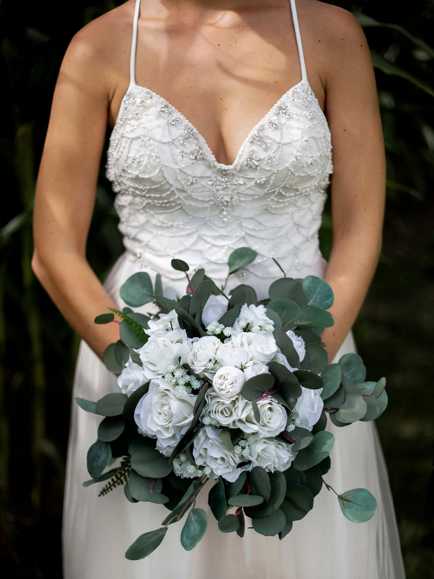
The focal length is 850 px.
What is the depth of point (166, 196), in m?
1.310
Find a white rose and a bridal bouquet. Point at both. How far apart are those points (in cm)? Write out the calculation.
White rose: at (164, 414), depth ~ 104.1 cm
Bridal bouquet: at (226, 405), depth ~ 102.6 cm
Difference across the image ~ 7.7 cm
Depth difference = 104.1 - 102.6 = 1.5 cm
Straight-line distance = sqrt(difference across the image**2 + depth difference**2) = sqrt(7.7**2 + 1.5**2) = 7.8 cm
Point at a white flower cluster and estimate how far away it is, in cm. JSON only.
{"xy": [220, 398], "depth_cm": 102.4}
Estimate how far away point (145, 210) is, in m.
1.342
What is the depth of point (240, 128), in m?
1.270
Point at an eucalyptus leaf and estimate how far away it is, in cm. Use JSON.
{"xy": [218, 499], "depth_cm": 107.7}
